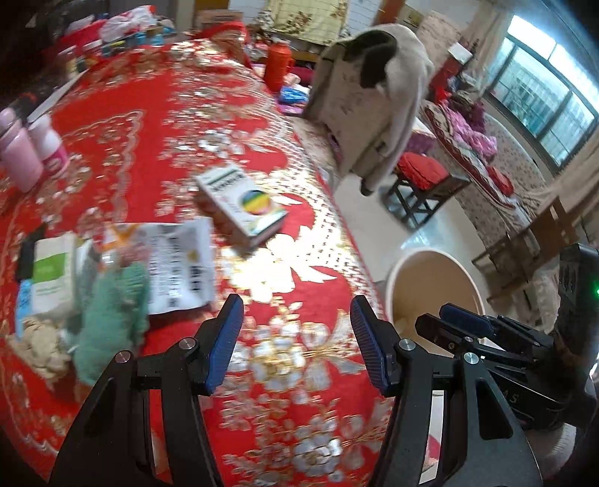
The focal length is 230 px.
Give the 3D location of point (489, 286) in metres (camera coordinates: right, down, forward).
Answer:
(1.618, 0.341, 1.407)

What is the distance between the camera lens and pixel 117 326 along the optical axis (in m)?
0.117

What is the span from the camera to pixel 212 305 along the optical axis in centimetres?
20.0

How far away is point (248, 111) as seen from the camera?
379 millimetres

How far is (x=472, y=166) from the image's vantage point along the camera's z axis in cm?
159.4

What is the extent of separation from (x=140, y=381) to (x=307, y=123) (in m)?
1.055

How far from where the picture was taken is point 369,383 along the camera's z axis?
0.193 metres

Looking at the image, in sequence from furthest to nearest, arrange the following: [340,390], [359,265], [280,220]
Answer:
[359,265], [280,220], [340,390]

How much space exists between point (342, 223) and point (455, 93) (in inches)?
114.50

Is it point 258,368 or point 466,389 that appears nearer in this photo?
point 466,389

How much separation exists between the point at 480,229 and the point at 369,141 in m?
1.813

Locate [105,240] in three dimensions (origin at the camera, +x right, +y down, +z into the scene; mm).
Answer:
(-176, -4, 159)

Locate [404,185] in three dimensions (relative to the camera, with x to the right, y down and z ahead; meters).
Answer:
(0.742, -0.411, 1.435)

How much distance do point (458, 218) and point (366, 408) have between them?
214.2cm

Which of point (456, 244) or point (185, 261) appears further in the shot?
point (456, 244)

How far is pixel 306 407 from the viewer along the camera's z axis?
17.1 centimetres

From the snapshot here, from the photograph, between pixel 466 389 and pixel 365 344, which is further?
pixel 365 344

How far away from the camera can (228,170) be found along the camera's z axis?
25.0 centimetres

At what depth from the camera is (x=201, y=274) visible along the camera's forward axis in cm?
18.7

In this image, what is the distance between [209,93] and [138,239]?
1.292 ft

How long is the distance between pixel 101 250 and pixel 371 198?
153.7 cm

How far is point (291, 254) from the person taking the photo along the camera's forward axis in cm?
24.7

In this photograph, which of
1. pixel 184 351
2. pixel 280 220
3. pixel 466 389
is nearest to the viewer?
pixel 466 389
